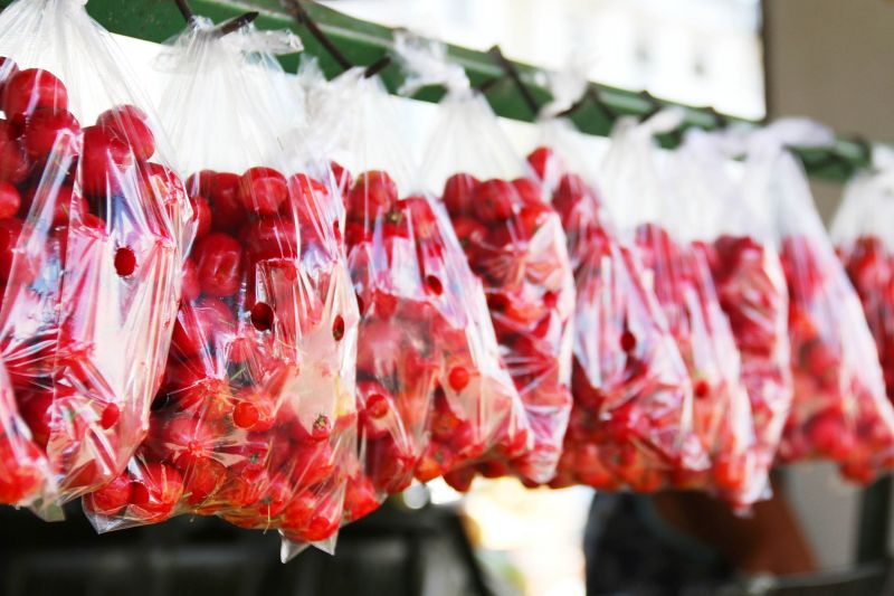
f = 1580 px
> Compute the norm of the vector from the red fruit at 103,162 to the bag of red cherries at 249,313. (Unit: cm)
approx 10.9 cm
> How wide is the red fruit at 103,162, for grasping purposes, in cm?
Best guess: 3.2 cm.
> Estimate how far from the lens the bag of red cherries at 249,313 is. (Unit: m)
Estimated at 0.805 m.
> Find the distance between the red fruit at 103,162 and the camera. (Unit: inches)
29.7 in or so.
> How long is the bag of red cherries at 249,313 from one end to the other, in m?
I'd say 0.260 m.
